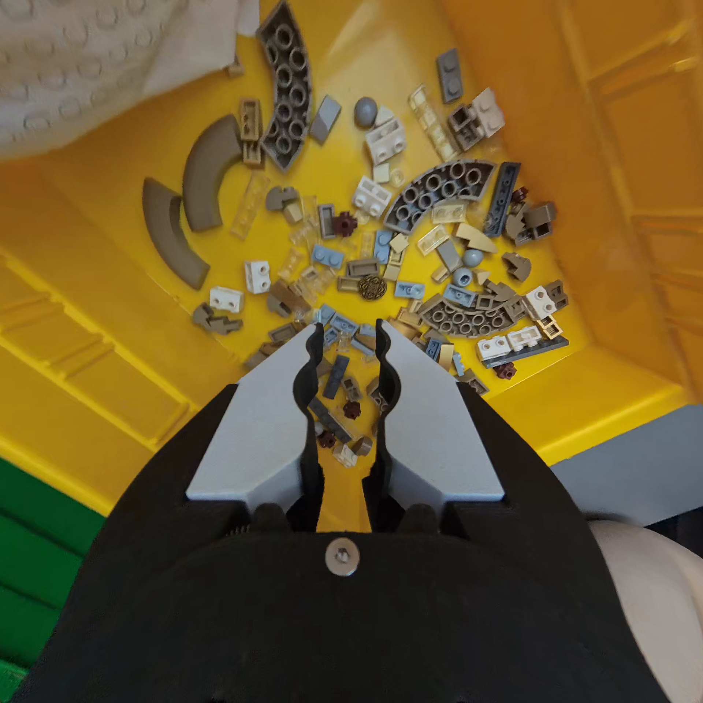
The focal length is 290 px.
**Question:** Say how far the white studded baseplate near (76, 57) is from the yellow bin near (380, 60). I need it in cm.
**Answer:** around 10.7 cm

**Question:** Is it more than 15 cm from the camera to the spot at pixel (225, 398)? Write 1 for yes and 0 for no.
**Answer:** 0

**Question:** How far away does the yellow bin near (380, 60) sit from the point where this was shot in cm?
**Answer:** around 12.3 cm

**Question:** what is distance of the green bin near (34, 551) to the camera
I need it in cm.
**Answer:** around 17.2 cm

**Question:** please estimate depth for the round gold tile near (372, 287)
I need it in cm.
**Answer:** around 16.3 cm

